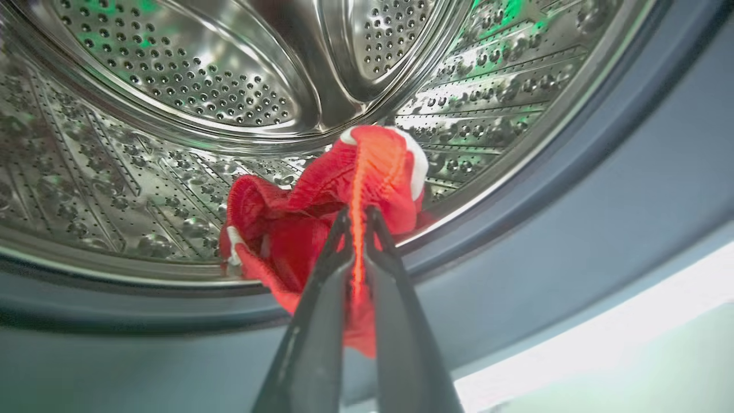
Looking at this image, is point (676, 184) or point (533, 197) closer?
point (676, 184)

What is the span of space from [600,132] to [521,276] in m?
0.096

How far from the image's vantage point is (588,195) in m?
0.157

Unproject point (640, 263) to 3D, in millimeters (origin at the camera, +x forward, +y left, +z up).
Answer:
(129, -131, -31)

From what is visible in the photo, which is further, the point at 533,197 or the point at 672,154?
the point at 533,197

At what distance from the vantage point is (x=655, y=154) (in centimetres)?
13.3

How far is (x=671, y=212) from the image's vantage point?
123mm

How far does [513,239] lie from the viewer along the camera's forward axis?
0.587ft

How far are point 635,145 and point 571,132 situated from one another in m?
0.038

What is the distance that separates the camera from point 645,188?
13.4 centimetres

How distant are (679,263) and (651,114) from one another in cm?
7.8

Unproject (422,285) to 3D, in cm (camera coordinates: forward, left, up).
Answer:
(19.0, -3.9, -5.9)

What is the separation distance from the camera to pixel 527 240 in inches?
6.81

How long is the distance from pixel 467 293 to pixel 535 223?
0.201 feet

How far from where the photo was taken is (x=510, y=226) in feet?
0.605

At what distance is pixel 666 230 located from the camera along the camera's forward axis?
12.3cm

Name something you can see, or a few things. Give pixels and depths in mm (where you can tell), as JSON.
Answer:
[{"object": "steel drum", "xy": [172, 85]}, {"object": "grey gasket", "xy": [574, 172], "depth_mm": 167}, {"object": "red garment", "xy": [378, 166]}]
